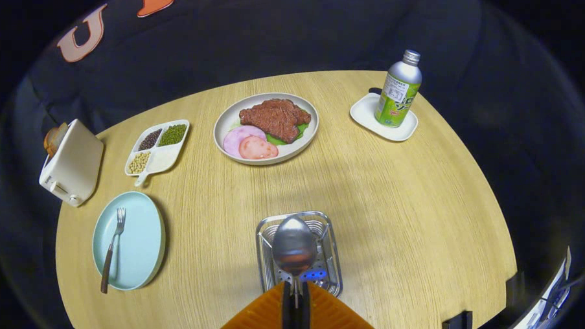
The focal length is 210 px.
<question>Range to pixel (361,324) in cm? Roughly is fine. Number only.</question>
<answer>7</answer>
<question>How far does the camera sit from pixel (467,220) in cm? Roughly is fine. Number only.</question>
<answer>27</answer>
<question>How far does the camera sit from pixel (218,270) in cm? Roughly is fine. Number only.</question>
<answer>26</answer>
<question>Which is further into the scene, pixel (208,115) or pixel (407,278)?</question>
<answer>pixel (208,115)</answer>
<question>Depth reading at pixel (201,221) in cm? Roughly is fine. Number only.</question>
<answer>31</answer>
